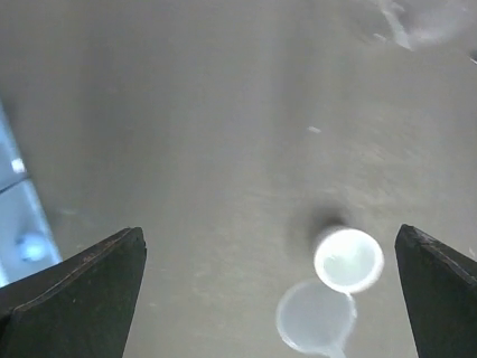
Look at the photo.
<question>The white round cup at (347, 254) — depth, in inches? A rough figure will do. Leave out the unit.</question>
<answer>12</answer>
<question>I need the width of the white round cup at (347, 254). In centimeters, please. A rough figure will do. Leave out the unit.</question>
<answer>5</answer>
